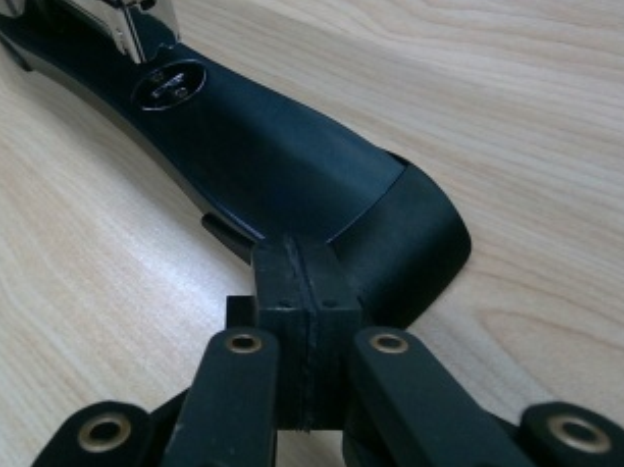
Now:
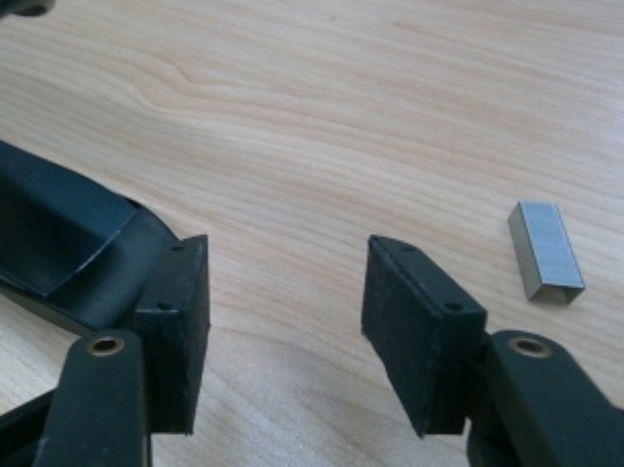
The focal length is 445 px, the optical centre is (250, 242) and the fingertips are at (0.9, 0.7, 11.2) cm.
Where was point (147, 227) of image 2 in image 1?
[420, 189]
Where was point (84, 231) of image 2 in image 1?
[335, 184]
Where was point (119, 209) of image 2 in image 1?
[381, 163]
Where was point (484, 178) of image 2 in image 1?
out of view
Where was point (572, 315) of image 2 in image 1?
out of view
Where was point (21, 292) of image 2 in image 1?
[254, 247]
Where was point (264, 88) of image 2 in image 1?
[531, 15]
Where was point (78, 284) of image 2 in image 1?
[338, 247]
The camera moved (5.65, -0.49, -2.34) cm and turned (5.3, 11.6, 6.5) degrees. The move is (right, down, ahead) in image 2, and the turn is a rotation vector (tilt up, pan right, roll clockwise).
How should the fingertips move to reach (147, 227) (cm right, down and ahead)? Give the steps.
Match in image 1: (420, 189)
Lens distortion: small
Without the rotation = (420, 189) rotated by (-5.3, -11.6, -6.5) degrees = (318, 219)
Shift in x = 318 − 147 = 171 px
Pixels from centre = 318 − 250 = 68 px
Depth = (focal length × move right − pixels from centre × move ahead) / shift = (445 × 5.65 − 68 × (-2.34)) / 171 = (2514.25 − (-159.12)) / 171 = 2673.37 / 171 = 15.6 cm
Right of the camera = (x − centre x) × depth / focal length = (147 − 250) × 15.6 / 445 = -3.6 cm
Down from the camera = (y − centre y) × depth / focal length = (227 − 242) × 15.6 / 445 = -0.5 cm
From the fingertips = (right, down, depth) − fingertips = (-3.6, -0.5, 15.6) − (0.9, 0.7, 11.2) = (-4.5, -1.2, 4.4) cm
Is that point where the fingertips would close? no
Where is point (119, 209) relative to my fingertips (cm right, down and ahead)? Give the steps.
Match in image 1: (381, 163)
Lens distortion: small
Without the rotation = (381, 163) rotated by (-5.3, -11.6, -6.5) degrees = (280, 198)
Shift in x = 280 − 119 = 161 px
Pixels from centre = 280 − 250 = 30 px
Depth = (focal length × move right − pixels from centre × move ahead) / shift = (445 × 5.65 − 30 × (-2.34)) / 161 = (2514.25 − (-70.2)) / 161 = 2584.45 / 161 = 16.1 cm
Right of the camera = (x − centre x) × depth / focal length = (119 − 250) × 16.1 / 445 = -4.7 cm
Down from the camera = (y − centre y) × depth / focal length = (209 − 242) × 16.1 / 445 = -1.2 cm
From the fingertips = (right, down, depth) − fingertips = (-4.7, -1.2, 16.1) − (0.9, 0.7, 11.2) = (-5.6, -1.9, 4.9) cm
Is that point where the fingertips would close? no
